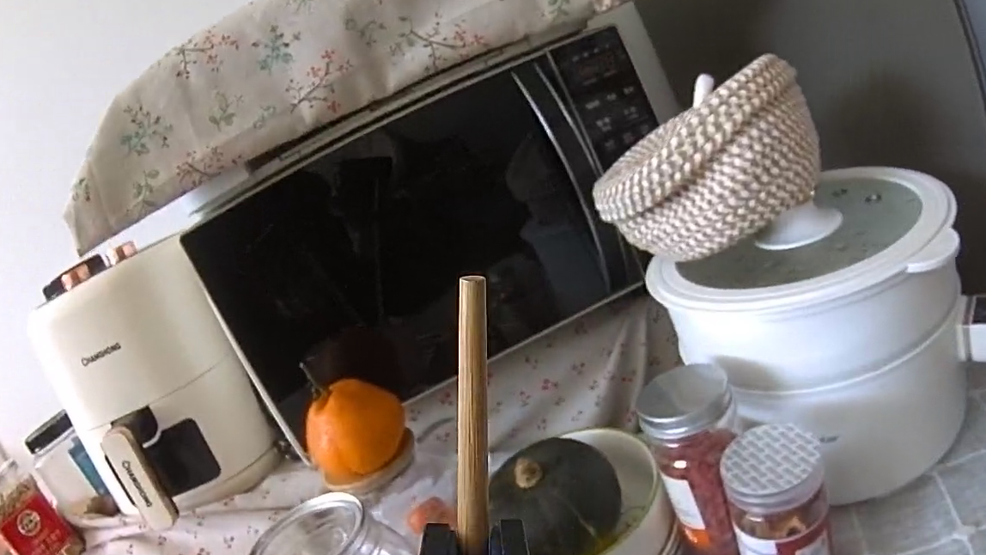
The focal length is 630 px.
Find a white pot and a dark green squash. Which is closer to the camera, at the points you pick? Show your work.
White pot: at (843, 330), depth ~ 32.0 cm
Dark green squash: at (556, 485), depth ~ 41.2 cm
Depths: 32.0 < 41.2
Answer: white pot
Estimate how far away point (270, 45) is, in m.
0.467
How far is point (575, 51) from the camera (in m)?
0.525
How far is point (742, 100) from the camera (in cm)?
33.5
